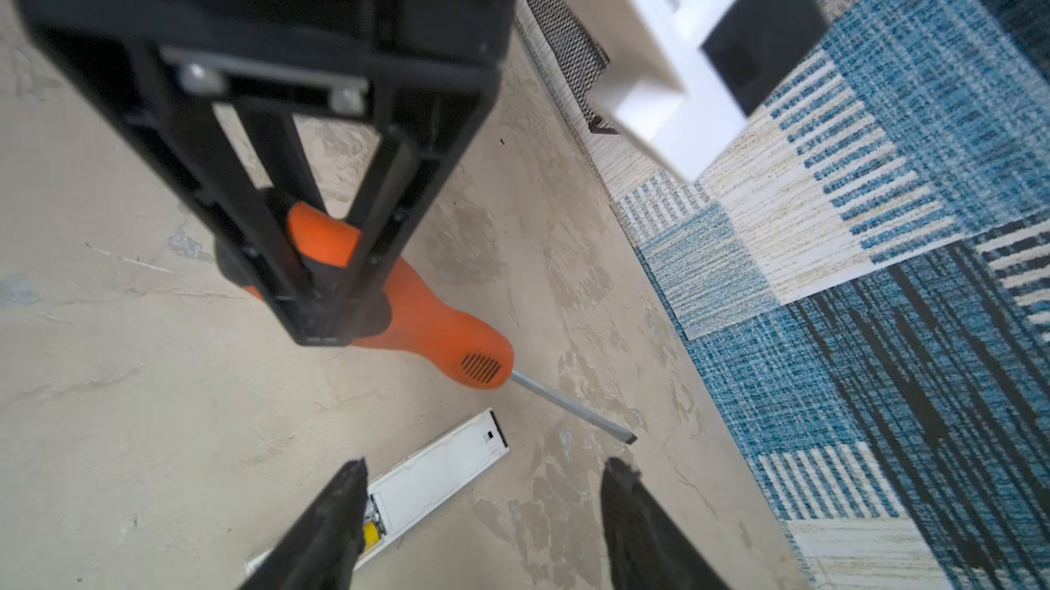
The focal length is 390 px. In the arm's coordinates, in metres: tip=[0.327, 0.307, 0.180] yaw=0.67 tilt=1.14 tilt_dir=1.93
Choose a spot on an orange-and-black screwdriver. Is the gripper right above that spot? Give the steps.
Orange-and-black screwdriver: at (429, 329)
Going straight down, the gripper lands at: (304, 517)
Error right in the image: about -0.008 m (measured in the arm's xy plane; from this camera angle, the point appears right of the landing spot)
Error up in the image: about 0.042 m
Image right, in the arm's axes = (cos(yaw), sin(yaw)) = (cos(0.67), sin(0.67)) = (0.784, 0.621)
Image up, in the arm's axes = (-sin(yaw), cos(yaw)) = (-0.621, 0.784)
Move = error right * image right + error up * image up = -0.008 * (0.784, 0.621) + 0.042 * (-0.621, 0.784) = (-0.032, 0.028) m
Goal = tip + move = (0.327, 0.307) + (-0.032, 0.028) = (0.295, 0.335) m
Length of the move = sqrt((-0.032)^2 + 0.028^2) = 0.043 m
Lined up (within 0.02 m)? 0.043 >= 0.02, so no
